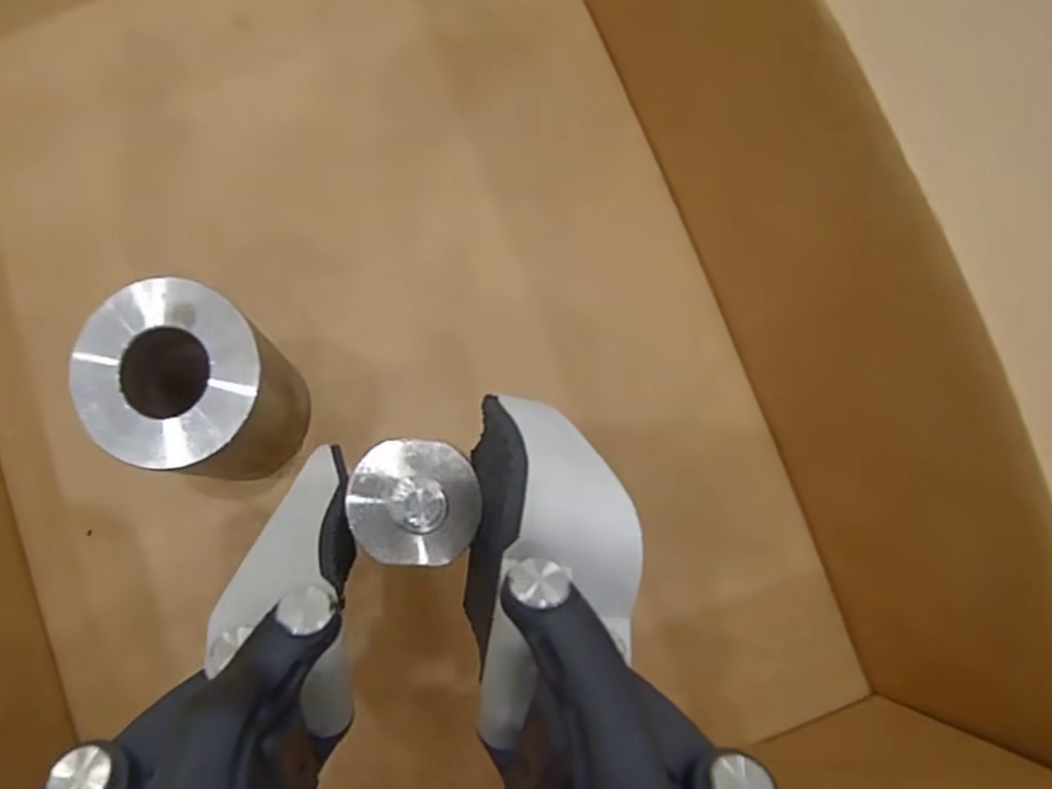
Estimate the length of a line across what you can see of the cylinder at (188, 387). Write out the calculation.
True size ≈ 3.6 cm
Edge pixels: (118, 458), (251, 325)
Size in pixels = √((251 − 118)² + (458 − 325)²) = 188 px
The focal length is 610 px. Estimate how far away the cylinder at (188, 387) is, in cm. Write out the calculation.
Depth = focal length × true size / size in pixels = 610 × 3.6 / 188 = 11.7 cm
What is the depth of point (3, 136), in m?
0.178
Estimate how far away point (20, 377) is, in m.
0.169
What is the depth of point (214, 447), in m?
0.116
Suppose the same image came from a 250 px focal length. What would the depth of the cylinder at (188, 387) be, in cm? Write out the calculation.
Depth = focal length × true size / size in pixels = 250 × 3.6 / 188 = 4.8 cm
